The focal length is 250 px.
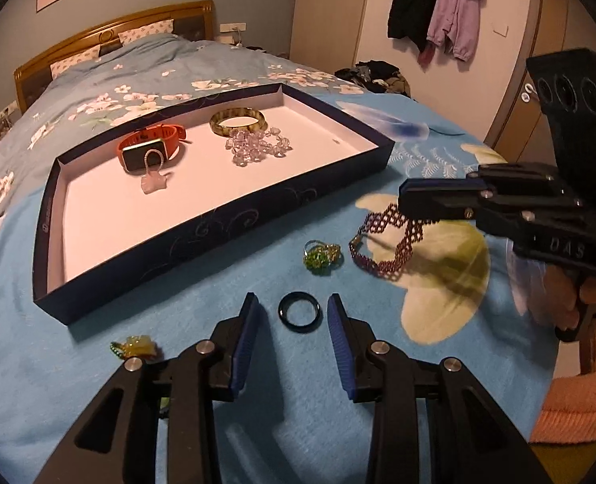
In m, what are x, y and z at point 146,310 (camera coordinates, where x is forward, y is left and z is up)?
(0.116, 0.085, -0.039)

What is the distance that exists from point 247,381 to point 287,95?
322 millimetres

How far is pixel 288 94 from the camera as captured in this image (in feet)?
0.934

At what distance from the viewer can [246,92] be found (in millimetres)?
264

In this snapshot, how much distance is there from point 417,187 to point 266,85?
0.844 feet

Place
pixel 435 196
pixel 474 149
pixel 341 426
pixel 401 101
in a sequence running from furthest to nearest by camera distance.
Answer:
1. pixel 401 101
2. pixel 474 149
3. pixel 435 196
4. pixel 341 426

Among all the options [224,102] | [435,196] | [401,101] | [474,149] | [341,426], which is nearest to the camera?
[341,426]

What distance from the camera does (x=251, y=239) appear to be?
0.156m

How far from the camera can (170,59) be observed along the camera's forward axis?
1032 mm

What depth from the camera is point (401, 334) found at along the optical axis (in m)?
0.126

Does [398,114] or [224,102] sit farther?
[398,114]

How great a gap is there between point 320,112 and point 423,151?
0.140 metres

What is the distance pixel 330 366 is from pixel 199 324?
71 mm

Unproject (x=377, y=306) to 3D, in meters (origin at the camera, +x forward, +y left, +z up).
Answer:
(0.136, -0.047, -0.038)

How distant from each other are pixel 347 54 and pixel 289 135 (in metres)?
2.003

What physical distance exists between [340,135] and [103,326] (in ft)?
0.903

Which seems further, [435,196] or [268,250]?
[268,250]

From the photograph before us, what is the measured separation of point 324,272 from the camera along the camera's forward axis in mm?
147

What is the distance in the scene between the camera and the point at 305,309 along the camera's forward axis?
0.131 m

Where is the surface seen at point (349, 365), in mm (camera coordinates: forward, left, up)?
(74, -17, -41)

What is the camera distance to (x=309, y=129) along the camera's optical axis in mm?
260

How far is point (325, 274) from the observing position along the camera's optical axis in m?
0.146

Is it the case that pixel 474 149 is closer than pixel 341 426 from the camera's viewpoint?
No
